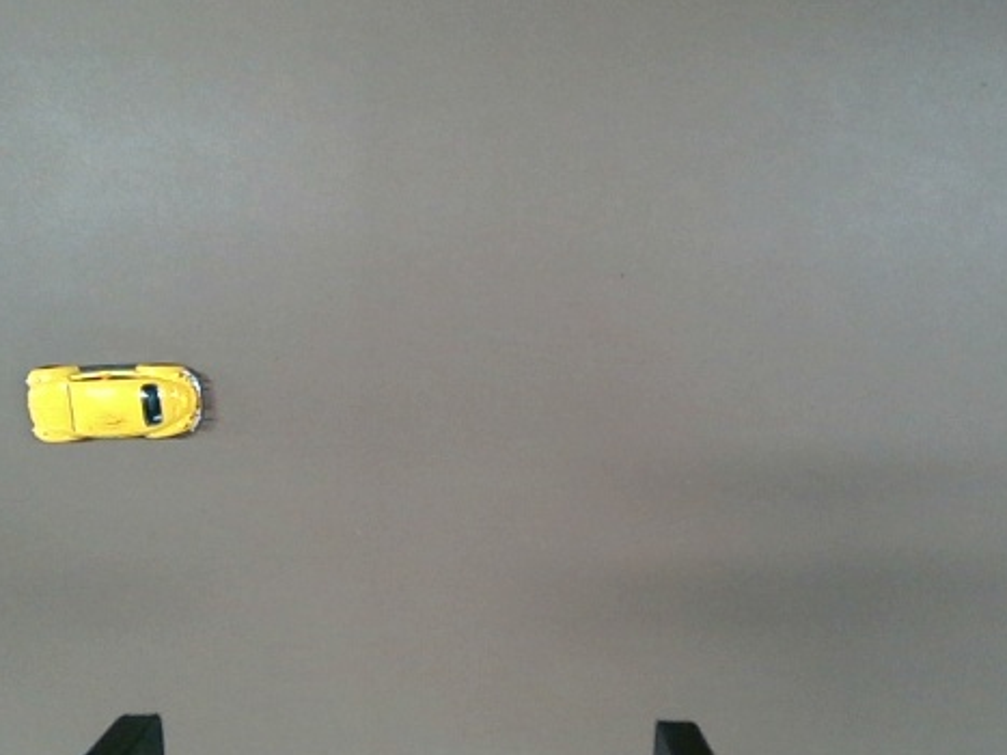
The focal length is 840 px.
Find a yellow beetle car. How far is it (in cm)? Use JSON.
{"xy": [143, 400], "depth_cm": 50.5}
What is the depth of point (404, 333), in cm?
52.9
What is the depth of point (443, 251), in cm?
51.9
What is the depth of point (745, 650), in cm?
56.7
